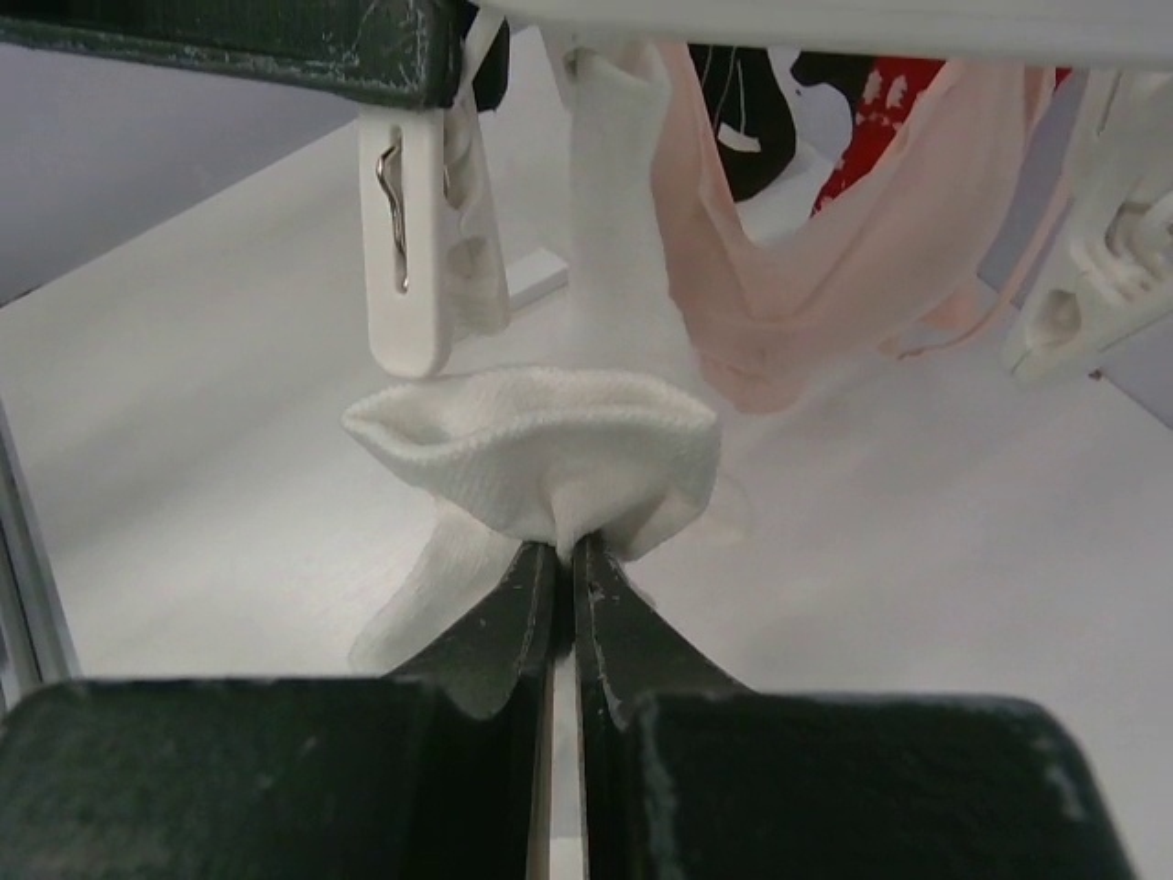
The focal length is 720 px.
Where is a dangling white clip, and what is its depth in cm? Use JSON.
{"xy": [433, 261], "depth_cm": 11.0}
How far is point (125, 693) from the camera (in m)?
0.033
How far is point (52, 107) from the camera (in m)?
0.623
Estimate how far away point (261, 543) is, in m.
0.516
